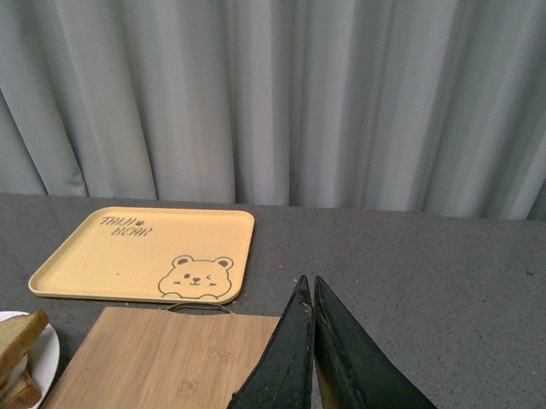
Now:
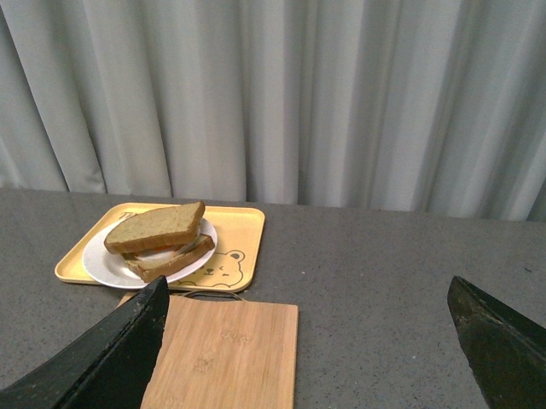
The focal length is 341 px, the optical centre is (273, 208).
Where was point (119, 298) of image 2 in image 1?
[98, 313]
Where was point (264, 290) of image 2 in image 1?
[254, 301]
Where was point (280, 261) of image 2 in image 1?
[270, 268]
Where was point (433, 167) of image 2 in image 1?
[430, 165]
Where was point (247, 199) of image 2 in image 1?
[237, 201]
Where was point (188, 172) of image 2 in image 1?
[173, 173]
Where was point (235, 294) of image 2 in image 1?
[223, 306]
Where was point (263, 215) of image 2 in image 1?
[252, 217]
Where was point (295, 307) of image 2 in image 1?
hidden
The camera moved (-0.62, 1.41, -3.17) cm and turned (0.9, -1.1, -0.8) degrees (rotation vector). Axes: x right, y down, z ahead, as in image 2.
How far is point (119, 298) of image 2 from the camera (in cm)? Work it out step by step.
In image 1: (98, 313)
Lens distortion: small
Corrected for the turn = (98, 313) rotated by (-0.9, 1.1, 0.8) degrees = (104, 315)
Disparity in y = 315 - 298 = 17 px
Pixels from centre = 315 - 208 = 107 px
Depth = (focal length * move down - pixels from centre * move ahead) / disparity = (341 * 1.41 - 107 * (-3.17)) / 17 = (480.81 - (-339.19)) / 17 = 820 / 17 = 48.2 cm
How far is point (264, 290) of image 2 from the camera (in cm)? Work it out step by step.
In image 1: (254, 301)
Lens distortion: small
Corrected for the turn = (254, 301) rotated by (-0.9, 1.1, 0.8) degrees = (259, 306)
Disparity in y = 306 - 290 = 16 px
Pixels from centre = 306 - 208 = 98 px
Depth = (focal length * move down - pixels from centre * move ahead) / disparity = (341 * 1.41 - 98 * (-3.17)) / 16 = (480.81 - (-310.66)) / 16 = 791.47 / 16 = 49.5 cm
